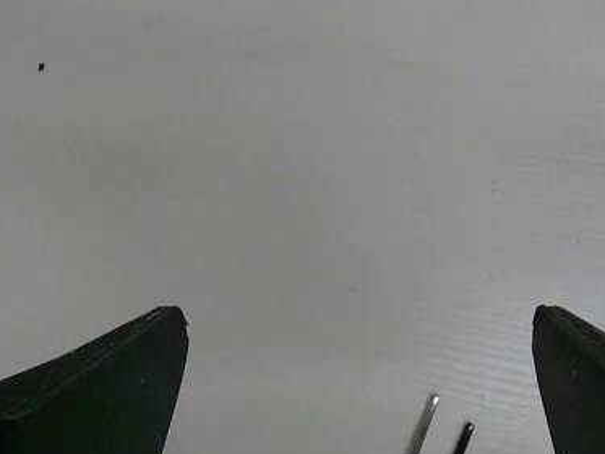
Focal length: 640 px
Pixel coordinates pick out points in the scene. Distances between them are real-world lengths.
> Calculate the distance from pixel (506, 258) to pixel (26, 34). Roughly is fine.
26 cm
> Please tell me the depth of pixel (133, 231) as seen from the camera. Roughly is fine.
29 cm
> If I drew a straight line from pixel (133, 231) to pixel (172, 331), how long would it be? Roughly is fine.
16 cm
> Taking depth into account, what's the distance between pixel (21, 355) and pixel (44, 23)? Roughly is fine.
17 cm
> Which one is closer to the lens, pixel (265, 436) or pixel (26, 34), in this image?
pixel (265, 436)
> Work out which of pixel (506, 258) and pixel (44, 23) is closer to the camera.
pixel (506, 258)
